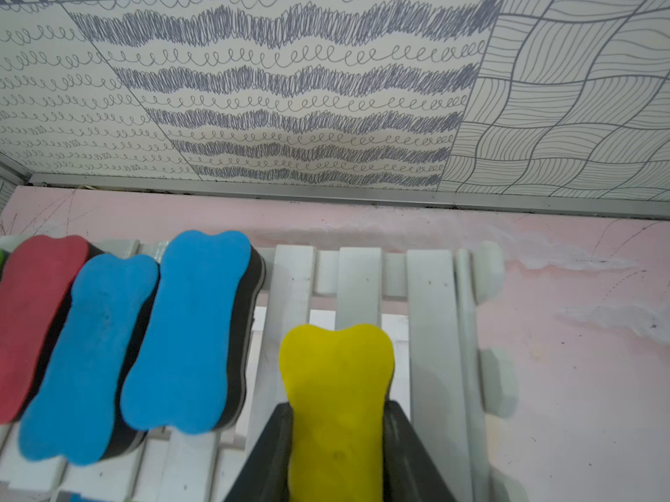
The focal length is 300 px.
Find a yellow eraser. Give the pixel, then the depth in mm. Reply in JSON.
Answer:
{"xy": [336, 367], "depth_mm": 93}

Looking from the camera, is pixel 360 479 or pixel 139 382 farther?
pixel 139 382

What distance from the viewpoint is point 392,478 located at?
0.257 feet

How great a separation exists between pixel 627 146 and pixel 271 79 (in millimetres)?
430

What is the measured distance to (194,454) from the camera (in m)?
0.113

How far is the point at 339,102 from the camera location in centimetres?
35.1

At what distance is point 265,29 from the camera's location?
11.23 inches

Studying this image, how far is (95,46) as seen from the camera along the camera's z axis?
0.324m

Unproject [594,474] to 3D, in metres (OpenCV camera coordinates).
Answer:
(0.277, 0.222, 0.318)

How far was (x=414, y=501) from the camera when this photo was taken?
2.38 inches

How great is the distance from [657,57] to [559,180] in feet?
0.576

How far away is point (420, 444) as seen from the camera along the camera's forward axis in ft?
0.247

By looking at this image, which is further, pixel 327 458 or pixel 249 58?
pixel 249 58

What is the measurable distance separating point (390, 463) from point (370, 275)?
0.224 feet

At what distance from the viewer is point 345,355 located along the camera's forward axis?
94mm

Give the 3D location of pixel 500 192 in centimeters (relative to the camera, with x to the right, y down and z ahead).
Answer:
(25.9, -8.5, 46.4)

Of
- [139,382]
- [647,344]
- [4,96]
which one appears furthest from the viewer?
[4,96]

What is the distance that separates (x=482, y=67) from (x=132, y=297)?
34.3 centimetres
